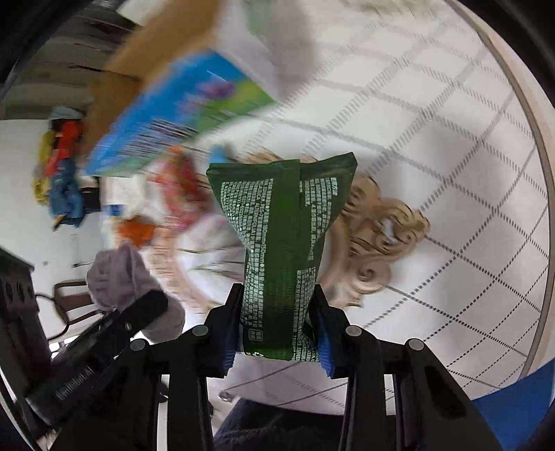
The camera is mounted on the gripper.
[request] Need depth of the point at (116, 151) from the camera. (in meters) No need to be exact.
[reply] Its depth is about 0.23 meters.
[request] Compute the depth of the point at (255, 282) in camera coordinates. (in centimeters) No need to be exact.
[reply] I'd say 8 centimeters.
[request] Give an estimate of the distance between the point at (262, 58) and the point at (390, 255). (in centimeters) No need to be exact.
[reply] roughly 23 centimeters
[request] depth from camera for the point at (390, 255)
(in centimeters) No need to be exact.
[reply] It's 16 centimeters away.
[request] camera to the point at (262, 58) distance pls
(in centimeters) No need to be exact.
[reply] It's 17 centimeters away.
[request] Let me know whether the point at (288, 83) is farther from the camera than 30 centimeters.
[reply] Nope.
